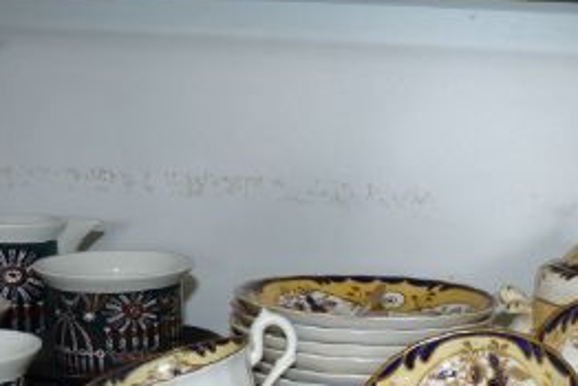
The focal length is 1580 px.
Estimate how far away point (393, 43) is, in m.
0.888
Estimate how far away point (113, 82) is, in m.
0.908
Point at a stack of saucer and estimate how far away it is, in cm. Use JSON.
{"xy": [345, 338], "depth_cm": 77.0}
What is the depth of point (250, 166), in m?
0.914
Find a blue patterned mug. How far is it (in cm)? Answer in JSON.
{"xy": [111, 307], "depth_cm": 78.4}
